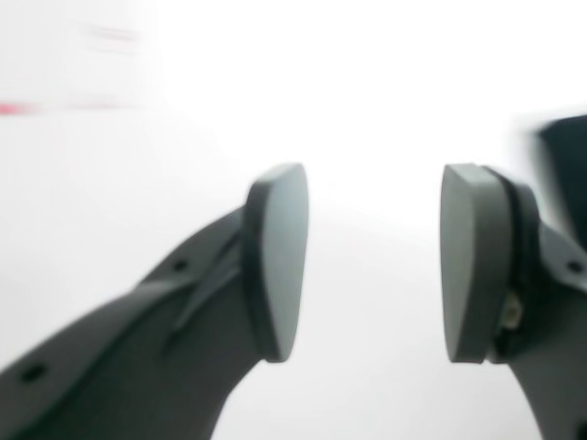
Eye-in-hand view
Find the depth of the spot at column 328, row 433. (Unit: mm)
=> That's 224 mm.
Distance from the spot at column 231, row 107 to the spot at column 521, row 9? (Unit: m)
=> My estimate is 0.173 m.
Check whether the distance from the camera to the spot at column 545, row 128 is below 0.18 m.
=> No
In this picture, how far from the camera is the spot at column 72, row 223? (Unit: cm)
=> Approximately 25.5 cm.
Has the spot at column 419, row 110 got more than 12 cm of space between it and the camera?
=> Yes
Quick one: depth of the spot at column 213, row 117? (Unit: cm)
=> 25.6 cm or so.
